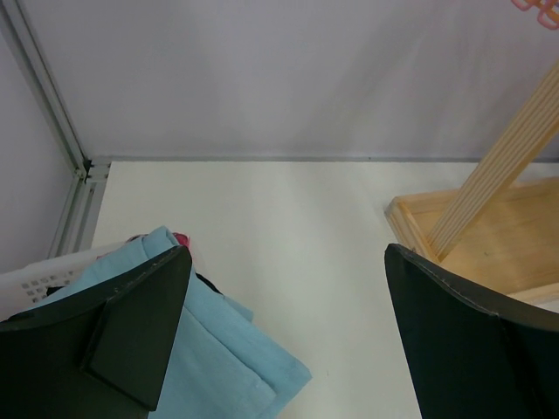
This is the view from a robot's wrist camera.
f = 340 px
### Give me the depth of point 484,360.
7.4 centimetres

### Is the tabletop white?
Yes, the tabletop is white.

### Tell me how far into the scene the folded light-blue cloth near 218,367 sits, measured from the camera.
30.2 centimetres

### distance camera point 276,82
61.9 centimetres

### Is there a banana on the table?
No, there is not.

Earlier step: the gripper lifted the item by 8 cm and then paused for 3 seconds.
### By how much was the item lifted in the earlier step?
8 cm

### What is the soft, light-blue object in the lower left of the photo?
A piece of fabric

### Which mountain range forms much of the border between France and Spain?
The Pyrenees

